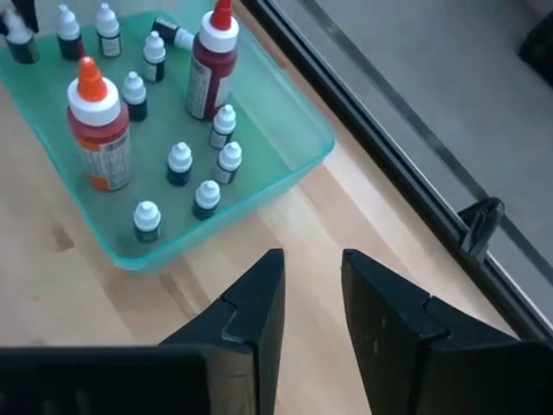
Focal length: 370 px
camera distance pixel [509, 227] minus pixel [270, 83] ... 127.3 cm
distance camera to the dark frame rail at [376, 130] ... 38.1 cm
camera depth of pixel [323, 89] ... 39.8 cm
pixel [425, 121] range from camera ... 172.6 cm
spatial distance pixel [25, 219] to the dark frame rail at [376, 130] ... 31.4 cm
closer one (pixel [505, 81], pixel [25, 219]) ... Pixel [25, 219]
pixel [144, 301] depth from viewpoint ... 27.1 cm
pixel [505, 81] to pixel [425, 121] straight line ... 72.4 cm
